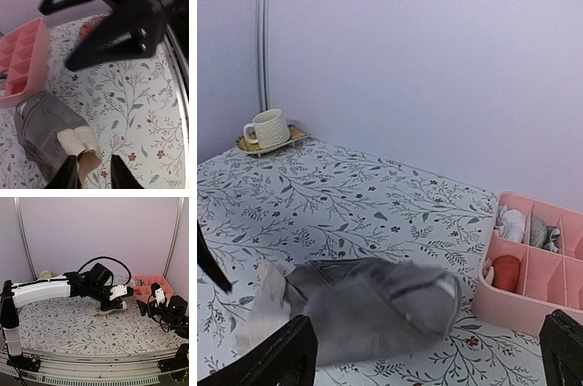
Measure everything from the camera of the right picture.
[request] Relative to where the hand is now, is the pink compartment tray at <573, 273> left or right?
[reply] Confirmed: right.
[request] Would a 10 cm advance of the TCP along its approach vector fall short of the pink compartment tray at <573, 273>? (Y/N)
[reply] Y
